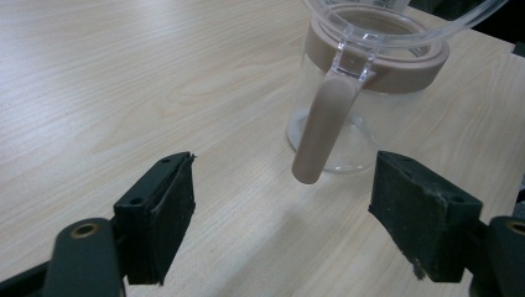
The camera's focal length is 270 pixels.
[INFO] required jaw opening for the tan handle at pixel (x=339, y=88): 1.7 centimetres
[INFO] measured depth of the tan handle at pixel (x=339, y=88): 12.2 centimetres
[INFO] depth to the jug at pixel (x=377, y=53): 12.0 centimetres
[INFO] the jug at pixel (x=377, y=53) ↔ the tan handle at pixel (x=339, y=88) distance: 2.2 centimetres
